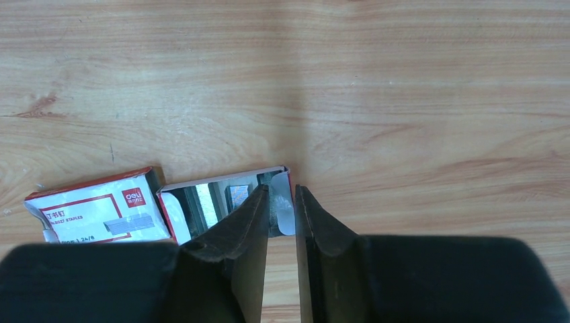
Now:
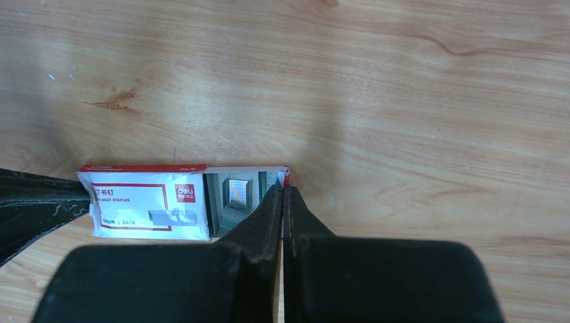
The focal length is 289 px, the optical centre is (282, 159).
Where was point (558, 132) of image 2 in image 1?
[463, 58]
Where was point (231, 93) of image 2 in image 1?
[151, 78]
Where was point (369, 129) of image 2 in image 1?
[291, 88]
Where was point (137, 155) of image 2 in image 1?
[74, 159]
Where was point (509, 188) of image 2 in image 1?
[433, 119]
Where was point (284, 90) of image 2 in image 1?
[202, 66]
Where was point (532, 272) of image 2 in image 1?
[471, 194]
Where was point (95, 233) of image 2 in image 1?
hidden
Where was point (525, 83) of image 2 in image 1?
[423, 16]
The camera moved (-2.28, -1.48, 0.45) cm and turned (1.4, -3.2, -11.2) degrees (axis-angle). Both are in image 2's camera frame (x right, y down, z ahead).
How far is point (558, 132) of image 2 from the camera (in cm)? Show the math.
In image 1: (463, 58)
Lens distortion: small
Corrected for the turn = (463, 58) rotated by (-1.4, 3.2, 11.2) degrees = (501, 102)
Disparity in x = 501 - 558 = -57 px
Pixels from centre = 501 - 282 = 219 px
Depth = (focal length * move right - pixels from centre * move ahead) / disparity = (289 * (-2.28) - 219 * 0.45) / (-57) = (-658.92 - 98.55) / (-57) = -757.47 / (-57) = 13.3 cm
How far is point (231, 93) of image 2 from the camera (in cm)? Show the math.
In image 1: (151, 78)
Lens distortion: small
Corrected for the turn = (151, 78) rotated by (-1.4, 3.2, 11.2) degrees = (188, 66)
Disparity in x = 188 - 231 = -43 px
Pixels from centre = 188 - 282 = -94 px
Depth = (focal length * move right - pixels from centre * move ahead) / disparity = (289 * (-2.28) - (-94) * 0.45) / (-43) = (-658.92 - (-42.3)) / (-43) = -616.62 / (-43) = 14.3 cm
